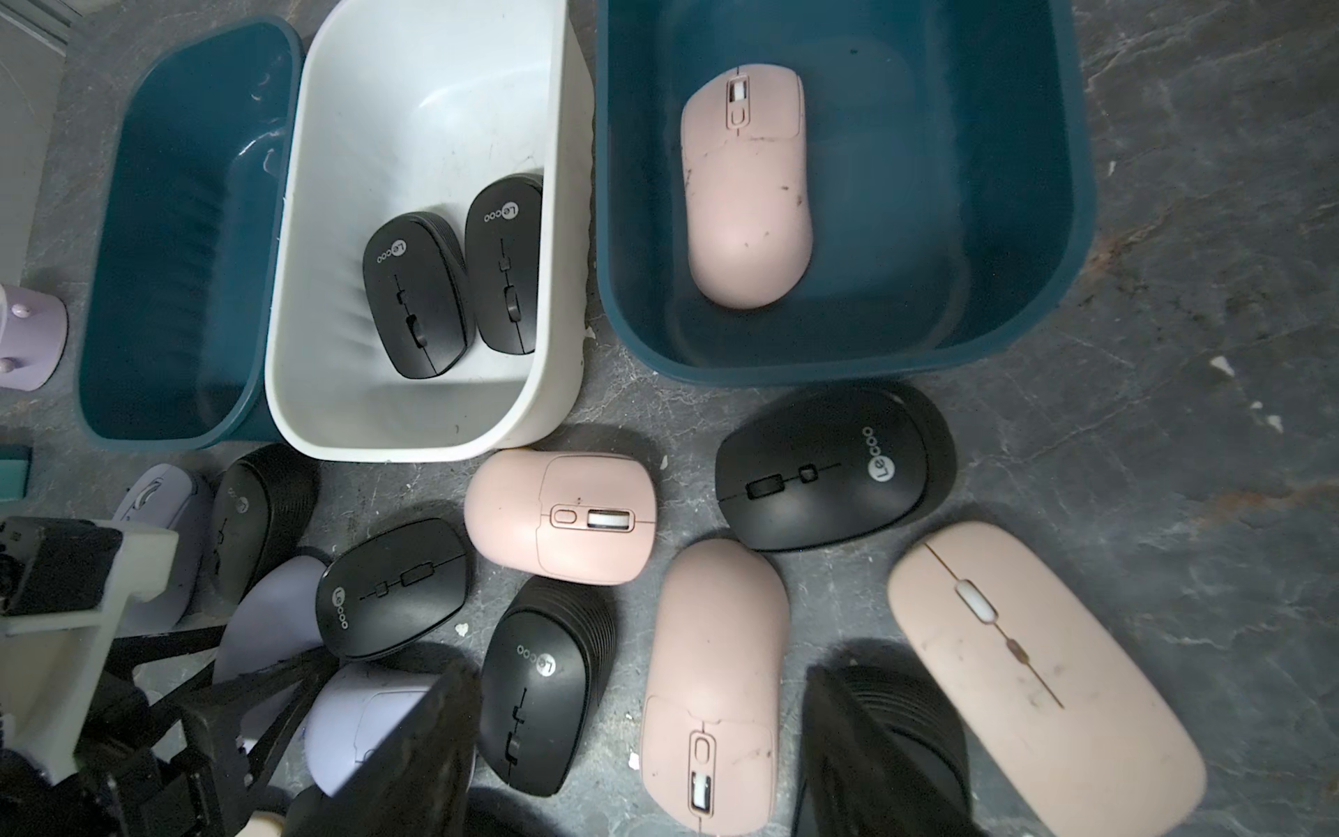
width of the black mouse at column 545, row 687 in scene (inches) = 2
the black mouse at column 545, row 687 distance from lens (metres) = 0.21
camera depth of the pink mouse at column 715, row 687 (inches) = 7
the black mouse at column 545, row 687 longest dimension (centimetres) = 10
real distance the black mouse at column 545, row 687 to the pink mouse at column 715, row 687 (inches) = 3
